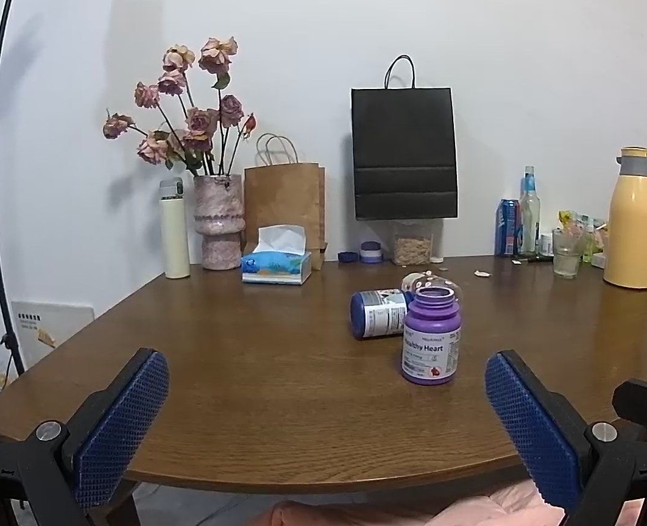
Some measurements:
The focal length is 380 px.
farther from viewpoint pixel [434, 465] vs pixel [501, 124] ... Pixel [501, 124].
camera range to pixel [554, 94] ... 91.8 centimeters.
pixel [19, 266] ↔ pixel [501, 124] distance ... 166.1 centimeters.
d_depth(pixel [464, 160], pixel [406, 411]) ... 62.8 centimeters.
pixel [288, 437] depth estimate ... 30.8 centimeters.
